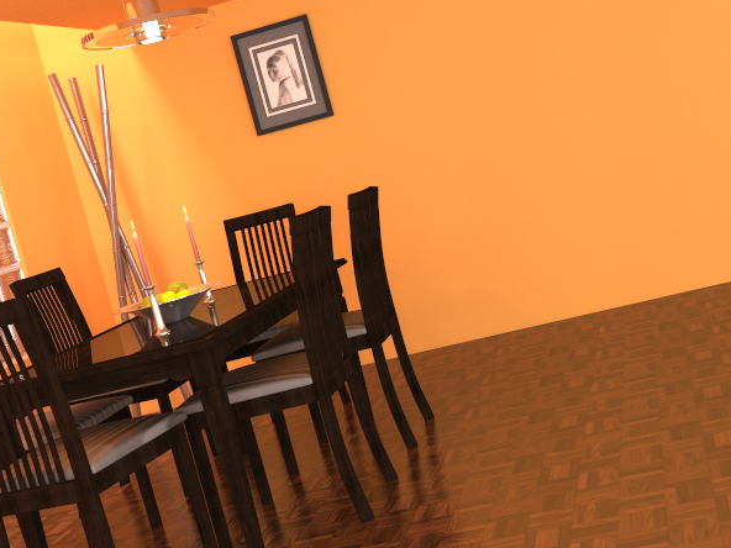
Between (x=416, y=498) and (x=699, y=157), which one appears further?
(x=699, y=157)

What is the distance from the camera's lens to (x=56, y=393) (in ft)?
8.07

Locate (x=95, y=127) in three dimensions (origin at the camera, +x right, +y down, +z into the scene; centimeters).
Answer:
(-123, -67, 506)

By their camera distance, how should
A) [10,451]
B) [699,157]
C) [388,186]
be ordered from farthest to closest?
[388,186] → [699,157] → [10,451]

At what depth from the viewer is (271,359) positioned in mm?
3123

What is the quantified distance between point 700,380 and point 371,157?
2015 mm

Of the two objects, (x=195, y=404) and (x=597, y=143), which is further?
(x=597, y=143)

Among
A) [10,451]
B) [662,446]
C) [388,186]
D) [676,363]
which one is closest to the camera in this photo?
[10,451]

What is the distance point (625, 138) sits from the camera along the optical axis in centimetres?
450

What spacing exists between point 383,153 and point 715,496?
270 cm

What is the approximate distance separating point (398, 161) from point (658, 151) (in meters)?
1.12

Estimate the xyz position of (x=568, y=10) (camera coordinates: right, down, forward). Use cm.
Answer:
(85, -110, 447)

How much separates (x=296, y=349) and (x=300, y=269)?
2.20 ft

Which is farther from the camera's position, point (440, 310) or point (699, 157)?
point (440, 310)

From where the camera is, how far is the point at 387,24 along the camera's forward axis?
466cm

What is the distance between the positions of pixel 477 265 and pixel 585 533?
2.46m

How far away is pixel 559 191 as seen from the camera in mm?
4608

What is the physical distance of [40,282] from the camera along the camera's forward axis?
3784 mm

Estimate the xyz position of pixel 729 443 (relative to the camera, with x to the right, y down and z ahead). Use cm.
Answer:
(88, 41, 264)

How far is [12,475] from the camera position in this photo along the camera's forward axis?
2.58m

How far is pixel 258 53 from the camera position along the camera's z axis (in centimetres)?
481

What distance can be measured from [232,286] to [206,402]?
1211 millimetres

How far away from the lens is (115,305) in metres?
5.19
